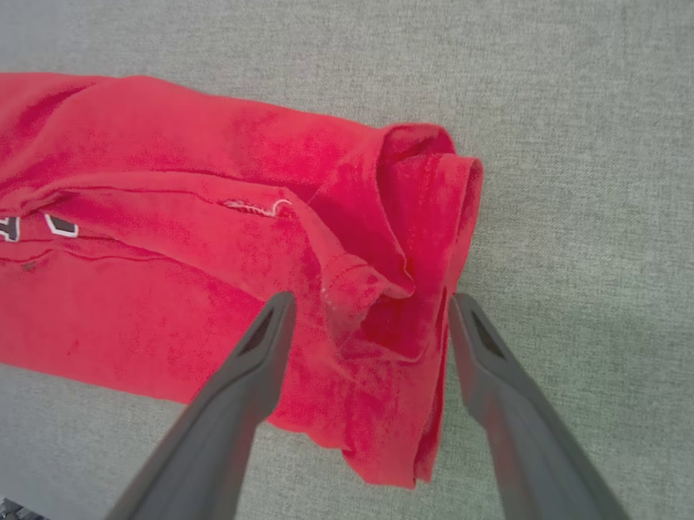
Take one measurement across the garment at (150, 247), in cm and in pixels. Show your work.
Real span ≈ 14.3 cm
Edge pixels: (127, 390), (178, 87)
Span in the image = √((178 − 127)² + (390 − 87)²) = 307 px
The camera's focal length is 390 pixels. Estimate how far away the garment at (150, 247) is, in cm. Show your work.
Depth = focal length × real span ÷ span in the image = 390 × 14.3 ÷ 307 = 18.2 cm
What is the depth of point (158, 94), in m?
0.180
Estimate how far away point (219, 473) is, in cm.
6.3
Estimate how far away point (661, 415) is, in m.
0.134
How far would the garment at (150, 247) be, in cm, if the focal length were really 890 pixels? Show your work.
Depth = focal length × real span ÷ span in the image = 890 × 14.3 ÷ 307 = 41.5 cm
